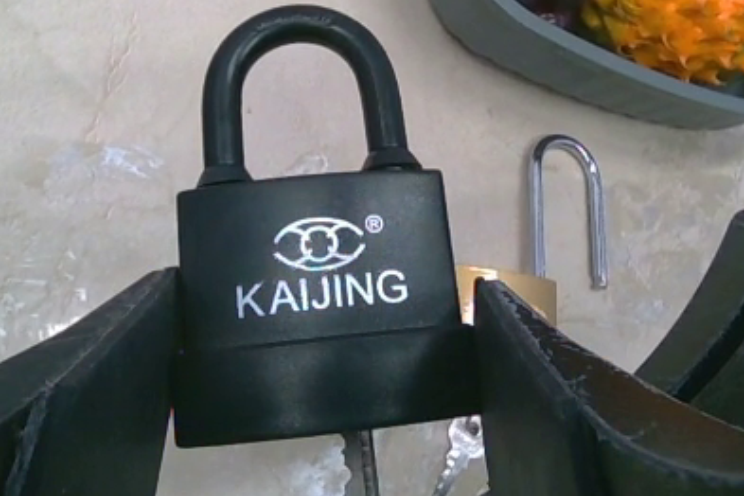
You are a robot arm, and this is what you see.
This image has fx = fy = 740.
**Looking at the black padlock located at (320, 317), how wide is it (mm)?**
52 millimeters

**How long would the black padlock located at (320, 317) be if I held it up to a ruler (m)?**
0.086 meters

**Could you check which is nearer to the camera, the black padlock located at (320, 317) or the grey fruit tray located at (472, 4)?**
the black padlock

